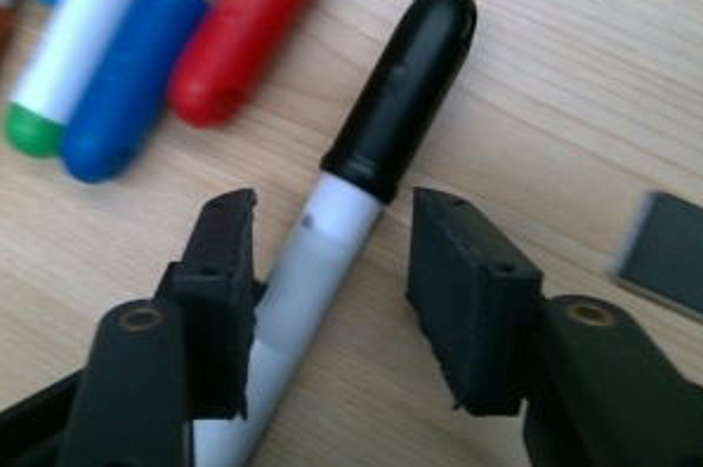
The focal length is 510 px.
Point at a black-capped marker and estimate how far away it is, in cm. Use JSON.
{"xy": [380, 135], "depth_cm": 10.4}
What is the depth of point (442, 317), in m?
0.08
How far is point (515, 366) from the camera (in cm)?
7.1
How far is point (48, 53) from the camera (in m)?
0.11
